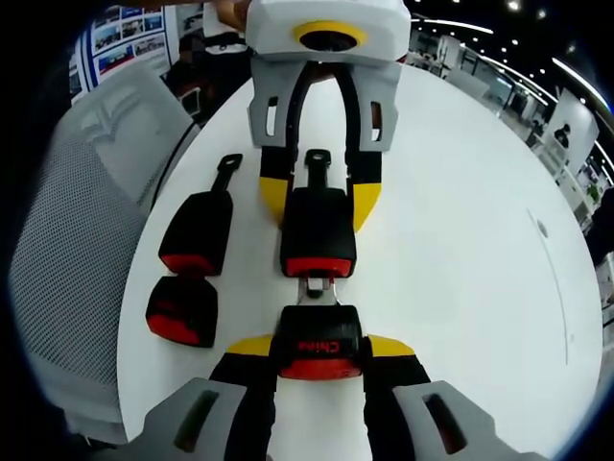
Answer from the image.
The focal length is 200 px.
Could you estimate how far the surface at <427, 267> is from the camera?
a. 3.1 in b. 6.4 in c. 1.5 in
b.
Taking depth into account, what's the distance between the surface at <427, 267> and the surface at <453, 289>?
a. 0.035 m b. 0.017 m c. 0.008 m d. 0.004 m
a.
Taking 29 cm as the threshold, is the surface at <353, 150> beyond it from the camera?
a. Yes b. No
b.
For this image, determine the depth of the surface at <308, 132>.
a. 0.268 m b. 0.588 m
a.
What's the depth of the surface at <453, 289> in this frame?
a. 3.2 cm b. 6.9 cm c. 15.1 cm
c.
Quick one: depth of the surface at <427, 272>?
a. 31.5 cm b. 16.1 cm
b.
